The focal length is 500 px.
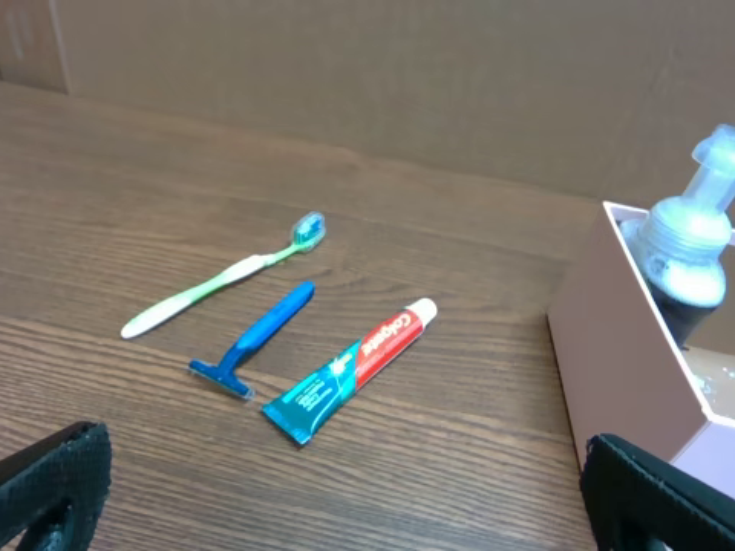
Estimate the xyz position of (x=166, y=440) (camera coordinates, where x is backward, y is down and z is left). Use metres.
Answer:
(-0.259, 0.088, 0.107)

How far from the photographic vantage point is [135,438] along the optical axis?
255 millimetres

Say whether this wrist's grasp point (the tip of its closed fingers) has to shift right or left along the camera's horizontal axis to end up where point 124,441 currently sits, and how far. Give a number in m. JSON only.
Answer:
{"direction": "left", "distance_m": 0.121}

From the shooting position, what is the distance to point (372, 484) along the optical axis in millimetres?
260

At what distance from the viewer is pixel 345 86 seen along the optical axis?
0.57 metres

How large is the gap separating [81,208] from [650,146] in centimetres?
58.9

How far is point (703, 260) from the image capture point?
280 millimetres

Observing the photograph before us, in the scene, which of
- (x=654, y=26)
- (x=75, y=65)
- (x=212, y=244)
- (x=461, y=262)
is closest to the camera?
(x=212, y=244)

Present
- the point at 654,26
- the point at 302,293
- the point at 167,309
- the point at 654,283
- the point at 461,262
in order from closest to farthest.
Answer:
1. the point at 654,283
2. the point at 167,309
3. the point at 302,293
4. the point at 461,262
5. the point at 654,26

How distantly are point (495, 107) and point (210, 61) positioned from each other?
13.04 inches

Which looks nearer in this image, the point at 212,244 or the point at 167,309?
the point at 167,309

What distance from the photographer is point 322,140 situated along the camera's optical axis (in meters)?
0.61

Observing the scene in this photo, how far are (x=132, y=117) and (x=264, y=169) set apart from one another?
0.650 feet

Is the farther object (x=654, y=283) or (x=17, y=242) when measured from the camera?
(x=17, y=242)

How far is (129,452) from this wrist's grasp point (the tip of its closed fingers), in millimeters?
201

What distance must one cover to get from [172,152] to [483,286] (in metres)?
0.36

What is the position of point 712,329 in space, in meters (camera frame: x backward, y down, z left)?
(-0.387, 0.041, -0.262)

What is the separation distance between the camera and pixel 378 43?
0.54 meters

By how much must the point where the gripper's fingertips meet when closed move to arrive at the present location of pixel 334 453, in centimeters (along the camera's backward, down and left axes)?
(-17.5, 6.3, 1.3)

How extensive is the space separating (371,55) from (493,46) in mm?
129

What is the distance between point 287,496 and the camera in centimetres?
24.6

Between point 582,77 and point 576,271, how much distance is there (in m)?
0.28

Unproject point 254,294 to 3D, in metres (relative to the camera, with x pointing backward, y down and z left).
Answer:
(-0.365, 0.014, 0.084)

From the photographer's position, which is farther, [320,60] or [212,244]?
[320,60]

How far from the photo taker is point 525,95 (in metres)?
0.55

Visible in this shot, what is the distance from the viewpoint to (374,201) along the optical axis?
513mm

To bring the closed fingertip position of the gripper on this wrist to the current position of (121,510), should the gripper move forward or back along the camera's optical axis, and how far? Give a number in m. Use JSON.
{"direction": "forward", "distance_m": 0.130}
